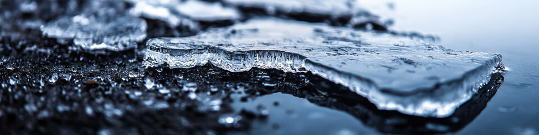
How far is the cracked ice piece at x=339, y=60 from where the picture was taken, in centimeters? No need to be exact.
I'd say 32 centimeters.
